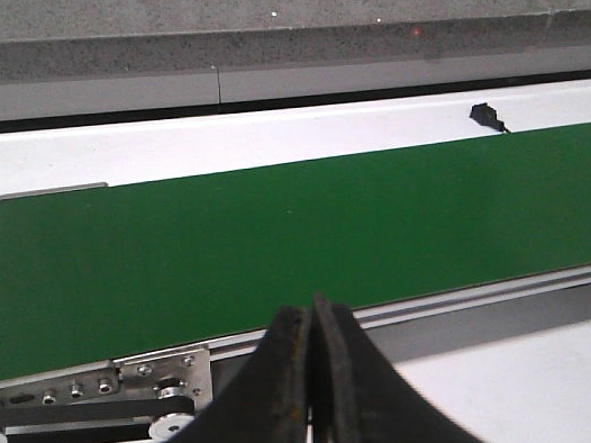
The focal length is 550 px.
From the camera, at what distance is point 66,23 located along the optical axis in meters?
0.529

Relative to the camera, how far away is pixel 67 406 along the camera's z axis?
296mm

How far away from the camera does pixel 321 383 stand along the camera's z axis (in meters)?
0.104

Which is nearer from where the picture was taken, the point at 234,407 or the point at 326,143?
the point at 234,407

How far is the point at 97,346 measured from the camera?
1.025 ft

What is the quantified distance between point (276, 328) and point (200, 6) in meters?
0.532

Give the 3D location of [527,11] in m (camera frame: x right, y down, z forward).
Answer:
(0.254, -0.229, 0.600)

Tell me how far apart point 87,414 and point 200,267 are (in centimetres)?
10.6

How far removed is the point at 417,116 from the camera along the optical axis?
612 millimetres

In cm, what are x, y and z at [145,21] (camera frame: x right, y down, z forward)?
(-14.5, -19.3, 53.8)

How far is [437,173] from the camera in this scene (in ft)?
1.421

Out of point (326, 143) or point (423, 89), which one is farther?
point (423, 89)

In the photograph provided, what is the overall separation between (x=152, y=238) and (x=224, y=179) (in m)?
0.076

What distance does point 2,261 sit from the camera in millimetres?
356

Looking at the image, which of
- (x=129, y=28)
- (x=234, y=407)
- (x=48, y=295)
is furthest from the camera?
(x=129, y=28)

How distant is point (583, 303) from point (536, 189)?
3.81 inches

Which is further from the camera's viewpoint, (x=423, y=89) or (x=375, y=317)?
(x=423, y=89)

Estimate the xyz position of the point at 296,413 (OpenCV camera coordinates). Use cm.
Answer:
(0.0, 2.7, 7.9)

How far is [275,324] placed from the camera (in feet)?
0.361

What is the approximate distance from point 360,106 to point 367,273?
0.314 meters

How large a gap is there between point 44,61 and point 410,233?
37.5 centimetres

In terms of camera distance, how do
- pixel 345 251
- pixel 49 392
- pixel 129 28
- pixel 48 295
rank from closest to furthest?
pixel 49 392 < pixel 48 295 < pixel 345 251 < pixel 129 28

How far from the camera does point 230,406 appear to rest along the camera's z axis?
7.8cm
